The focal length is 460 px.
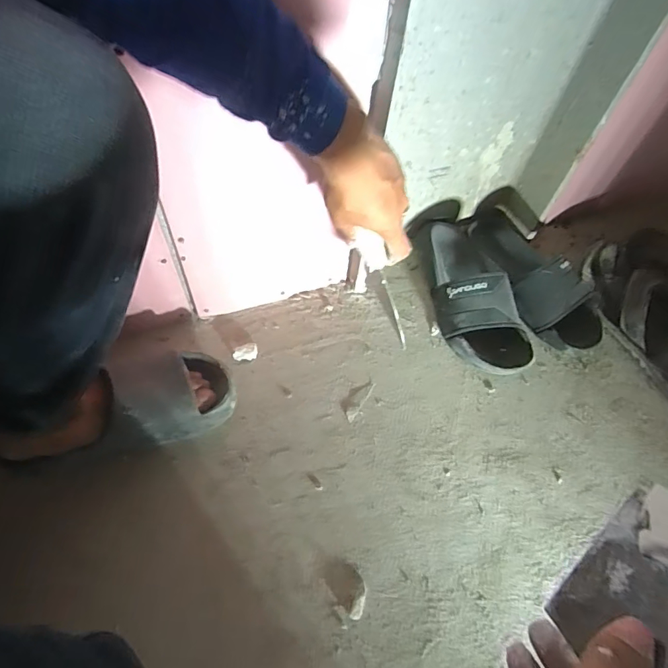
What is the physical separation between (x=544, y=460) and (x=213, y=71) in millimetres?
564

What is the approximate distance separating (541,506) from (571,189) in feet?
1.600

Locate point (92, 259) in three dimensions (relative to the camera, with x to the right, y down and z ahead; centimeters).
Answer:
(-12.1, -3.7, 22.8)

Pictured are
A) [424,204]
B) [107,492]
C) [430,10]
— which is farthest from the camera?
[424,204]

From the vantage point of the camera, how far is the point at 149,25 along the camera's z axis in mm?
256

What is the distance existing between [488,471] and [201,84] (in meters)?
0.519

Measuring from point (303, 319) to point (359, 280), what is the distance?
0.104 metres

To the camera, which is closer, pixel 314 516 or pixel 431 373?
pixel 314 516

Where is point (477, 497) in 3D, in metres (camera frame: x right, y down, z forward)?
(0.175, 0.200, 0.557)

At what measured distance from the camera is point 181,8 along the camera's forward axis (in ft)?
0.830

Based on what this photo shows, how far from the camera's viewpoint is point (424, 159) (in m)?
0.626

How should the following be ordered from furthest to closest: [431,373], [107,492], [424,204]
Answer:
[424,204]
[431,373]
[107,492]

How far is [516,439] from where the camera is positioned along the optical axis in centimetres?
60.0

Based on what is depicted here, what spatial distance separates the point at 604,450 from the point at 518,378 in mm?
138

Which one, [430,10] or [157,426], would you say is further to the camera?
[157,426]

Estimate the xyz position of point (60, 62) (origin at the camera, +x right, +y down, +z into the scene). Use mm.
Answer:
(-105, -104, 175)

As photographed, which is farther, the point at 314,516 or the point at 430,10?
the point at 314,516

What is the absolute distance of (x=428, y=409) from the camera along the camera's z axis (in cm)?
61.3

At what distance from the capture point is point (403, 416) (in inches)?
23.78

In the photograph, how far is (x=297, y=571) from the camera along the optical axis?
1.644ft

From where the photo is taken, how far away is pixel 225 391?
57.1cm

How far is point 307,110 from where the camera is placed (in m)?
0.311

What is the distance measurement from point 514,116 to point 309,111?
0.434 meters
